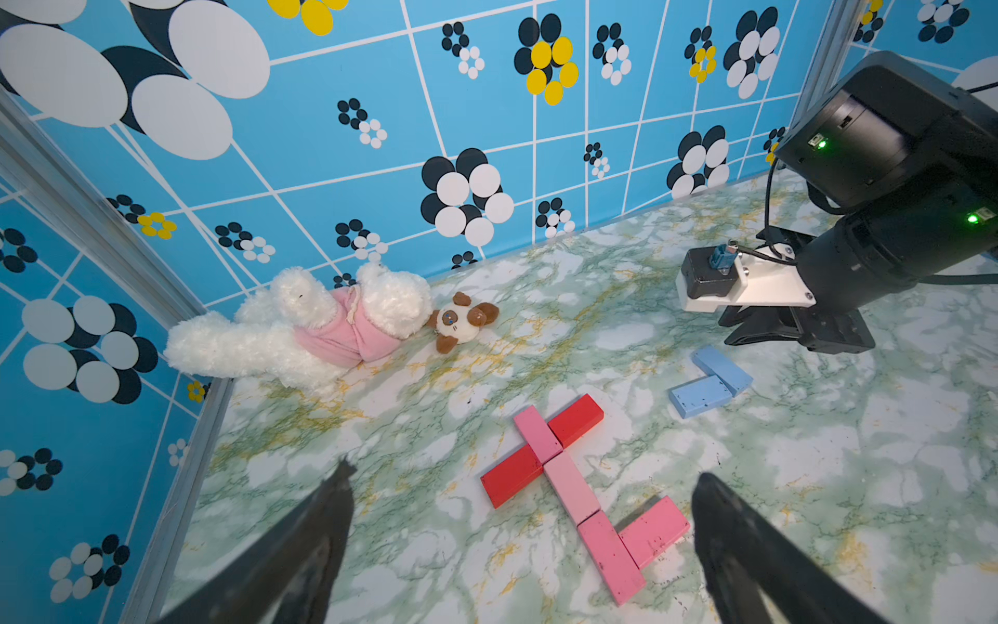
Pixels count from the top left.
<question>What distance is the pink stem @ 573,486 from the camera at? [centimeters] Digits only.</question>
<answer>35.3</answer>
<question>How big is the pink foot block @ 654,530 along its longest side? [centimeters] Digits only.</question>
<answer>6.0</answer>
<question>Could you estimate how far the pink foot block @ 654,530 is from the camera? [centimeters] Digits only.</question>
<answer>31.9</answer>
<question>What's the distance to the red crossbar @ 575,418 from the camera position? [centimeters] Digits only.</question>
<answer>40.7</answer>
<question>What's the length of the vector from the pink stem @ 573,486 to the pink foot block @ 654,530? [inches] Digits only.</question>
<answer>3.1</answer>
